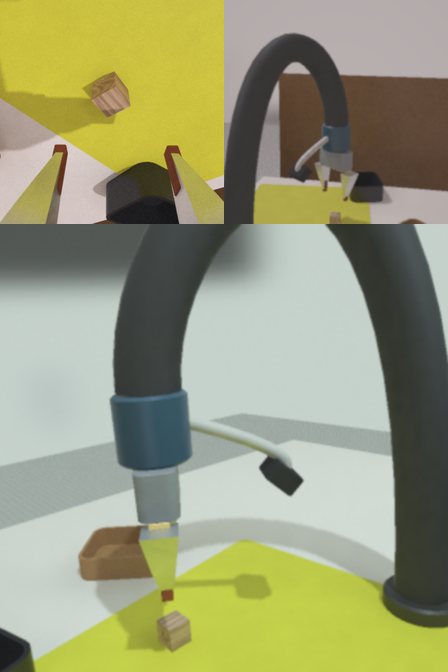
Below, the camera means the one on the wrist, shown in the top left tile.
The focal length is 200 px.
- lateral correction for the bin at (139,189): Right 0.038 meters
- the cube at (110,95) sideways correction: Left 0.003 meters
